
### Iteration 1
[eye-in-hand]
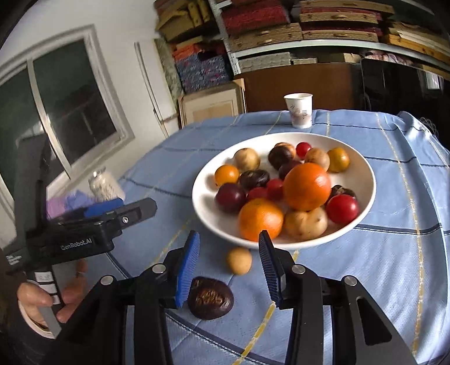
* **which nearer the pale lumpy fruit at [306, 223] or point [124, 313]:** point [124, 313]

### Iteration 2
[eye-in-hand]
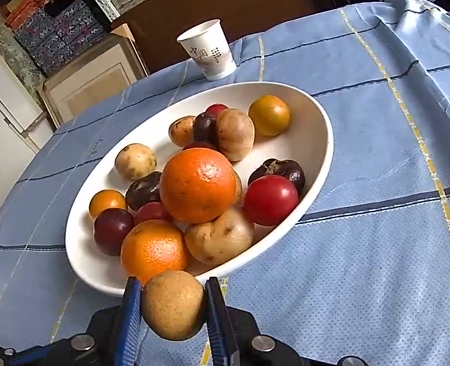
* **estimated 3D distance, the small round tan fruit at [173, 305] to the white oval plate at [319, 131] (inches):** 6.9
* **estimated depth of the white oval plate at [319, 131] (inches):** 8.9

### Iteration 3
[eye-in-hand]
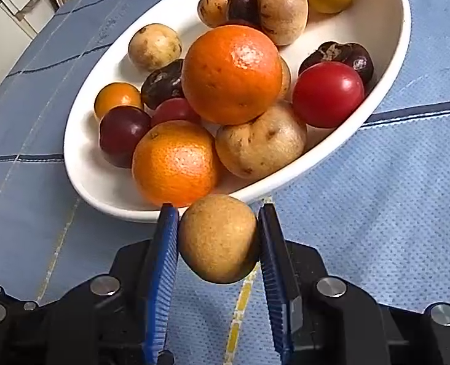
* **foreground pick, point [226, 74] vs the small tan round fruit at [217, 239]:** small tan round fruit at [217, 239]
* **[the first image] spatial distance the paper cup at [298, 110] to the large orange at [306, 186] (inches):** 13.1
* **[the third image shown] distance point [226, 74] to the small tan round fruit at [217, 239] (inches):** 2.8
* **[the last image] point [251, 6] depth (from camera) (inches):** 9.4
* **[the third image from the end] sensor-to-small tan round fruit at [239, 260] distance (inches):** 6.3
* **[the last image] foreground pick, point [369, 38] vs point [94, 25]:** point [369, 38]
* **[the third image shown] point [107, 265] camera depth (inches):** 9.1
